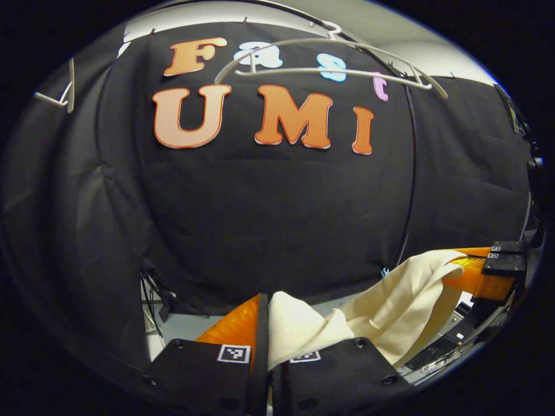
how much further is the point at [375, 217] than the point at [170, 111] from the cam
33 cm.
In terms of distance from the camera, by what margin does the point at [205, 277] exceed the point at [170, 218]?
14 cm.
Which would the camera see as farther away: the point at [348, 219] or the point at [124, 233]?
The point at [348, 219].
